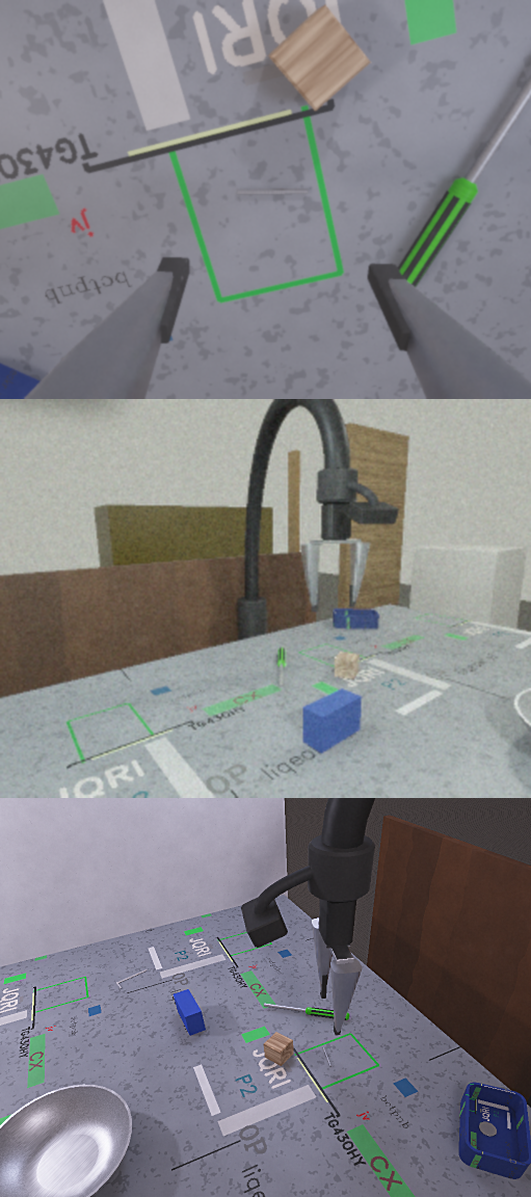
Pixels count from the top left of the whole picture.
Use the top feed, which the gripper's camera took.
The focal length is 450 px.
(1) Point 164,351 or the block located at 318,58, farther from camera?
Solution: point 164,351
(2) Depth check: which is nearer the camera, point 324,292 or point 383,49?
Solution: point 383,49
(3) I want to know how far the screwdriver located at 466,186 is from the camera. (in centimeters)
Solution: 24.2 centimeters
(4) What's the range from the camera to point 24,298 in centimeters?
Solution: 27.3 centimeters
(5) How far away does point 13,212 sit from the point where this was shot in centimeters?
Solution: 25.5 centimeters
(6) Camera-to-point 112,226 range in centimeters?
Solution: 25.9 centimeters
